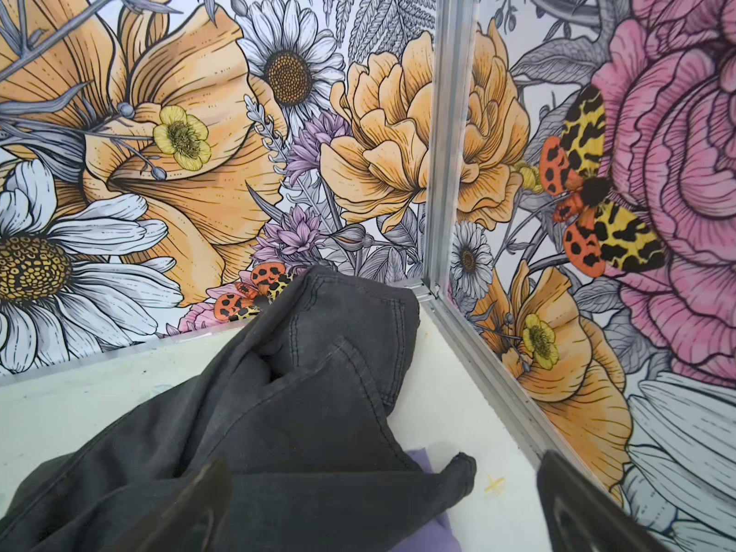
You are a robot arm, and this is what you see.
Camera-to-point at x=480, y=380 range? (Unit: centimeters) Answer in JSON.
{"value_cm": 38.6}
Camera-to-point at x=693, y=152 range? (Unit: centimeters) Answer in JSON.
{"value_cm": 20.2}
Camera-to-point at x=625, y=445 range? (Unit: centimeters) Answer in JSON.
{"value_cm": 28.2}
